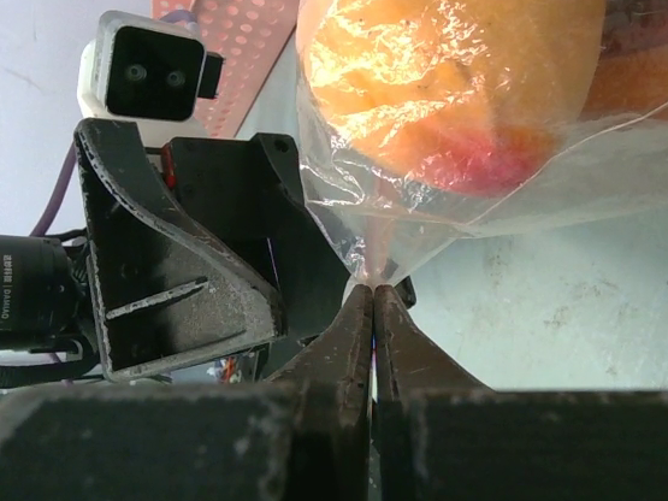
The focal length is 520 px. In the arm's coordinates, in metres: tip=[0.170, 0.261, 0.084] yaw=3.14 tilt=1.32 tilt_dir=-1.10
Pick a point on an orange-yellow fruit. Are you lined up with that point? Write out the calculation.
Orange-yellow fruit: at (450, 33)
Where the gripper would land, going straight down: (561, 300)
Offset right in the image ≈ 0.042 m, ignoring height (the point only appears left of the landing spot because of the viewpoint)
Offset up in the image ≈ 0.060 m
Image right, in the arm's axes = (cos(yaw), sin(yaw)) = (cos(3.14), sin(3.14)) = (-1.000, 0.002)
Image up, in the arm's axes = (-sin(yaw), cos(yaw)) = (-0.002, -1.000)
Move = offset right × image right + offset up × image up = 0.042 × (-1.000, 0.002) + 0.060 × (-0.002, -1.000) = (-0.042, -0.060) m
New position = tip + move = (0.170, 0.261) + (-0.042, -0.060) = (0.128, 0.201) m
Distance to move = √((-0.042)² + (-0.060)²) = 0.073 m
Lined up (within 0.02 m)? 0.073 ≥ 0.02, so no
